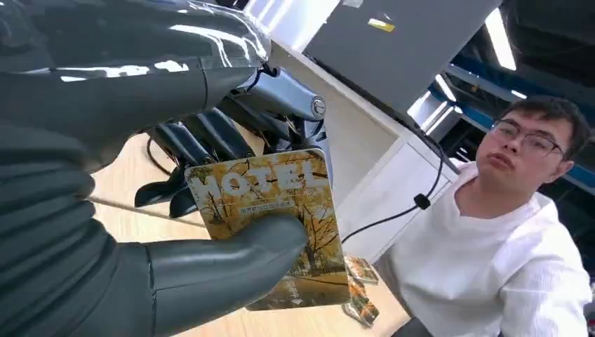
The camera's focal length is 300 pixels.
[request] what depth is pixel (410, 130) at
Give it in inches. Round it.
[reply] The depth is 18 in.
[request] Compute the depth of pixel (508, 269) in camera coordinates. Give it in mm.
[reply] 574 mm from the camera.
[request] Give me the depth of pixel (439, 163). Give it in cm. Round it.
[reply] I'd estimate 51 cm.
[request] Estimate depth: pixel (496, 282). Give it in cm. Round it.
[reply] About 58 cm from the camera.
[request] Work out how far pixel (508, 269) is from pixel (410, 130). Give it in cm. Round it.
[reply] Around 36 cm.
